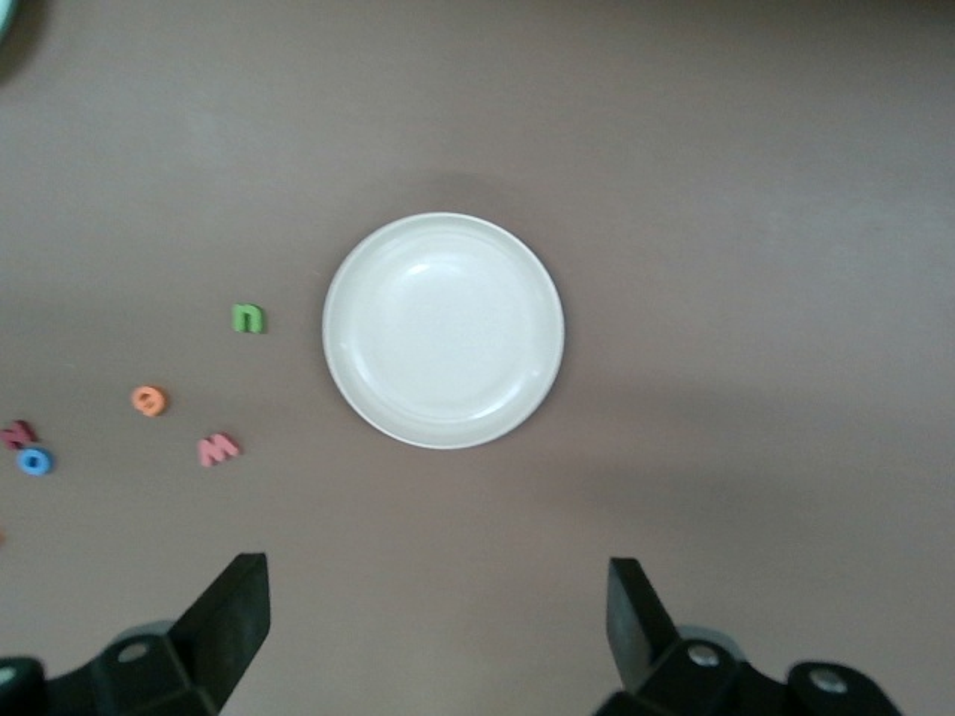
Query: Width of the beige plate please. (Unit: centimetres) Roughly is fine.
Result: About 20 cm across.
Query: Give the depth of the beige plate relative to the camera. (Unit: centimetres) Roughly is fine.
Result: Close to 50 cm.
